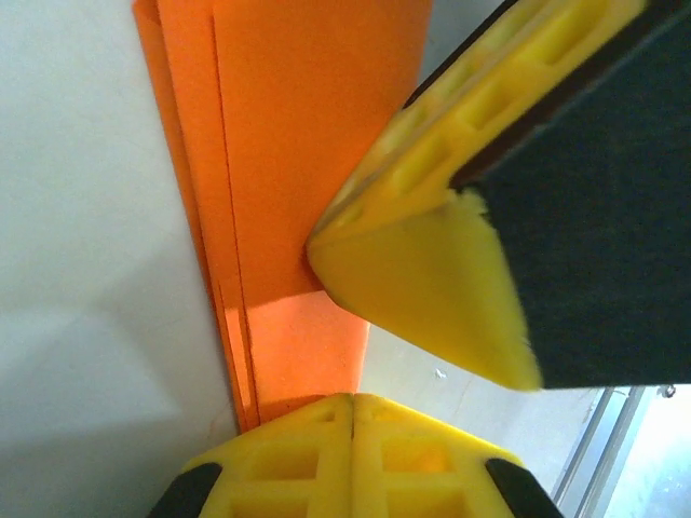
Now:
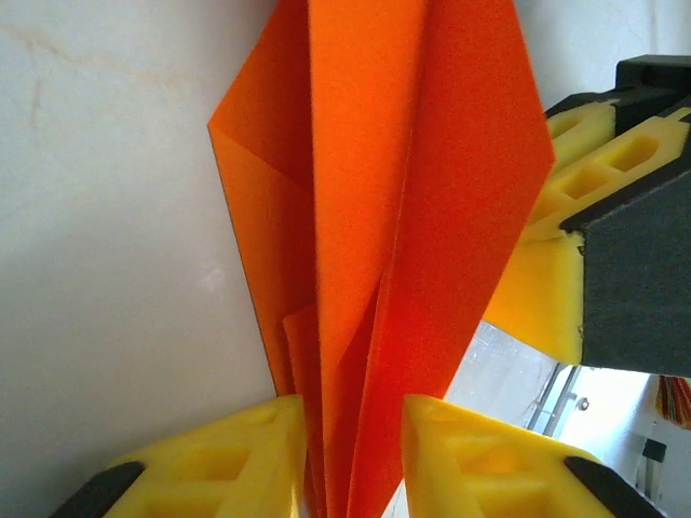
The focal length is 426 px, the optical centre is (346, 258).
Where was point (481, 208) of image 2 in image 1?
moved
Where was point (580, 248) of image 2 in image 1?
moved
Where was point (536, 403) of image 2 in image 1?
hidden
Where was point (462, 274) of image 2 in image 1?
moved
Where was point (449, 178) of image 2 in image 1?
moved
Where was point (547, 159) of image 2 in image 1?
moved
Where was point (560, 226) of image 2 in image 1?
moved
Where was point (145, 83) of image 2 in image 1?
out of view
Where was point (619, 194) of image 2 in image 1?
moved
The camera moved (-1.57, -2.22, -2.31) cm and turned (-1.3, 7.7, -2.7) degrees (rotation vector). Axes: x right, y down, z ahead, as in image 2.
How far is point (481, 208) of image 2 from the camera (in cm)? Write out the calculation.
In image 1: it moved, so can't triangulate
Estimated depth ≈ 8.0 cm
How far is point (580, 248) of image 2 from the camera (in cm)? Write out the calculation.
In image 1: it moved, so can't triangulate
Estimated depth ≈ 8.5 cm
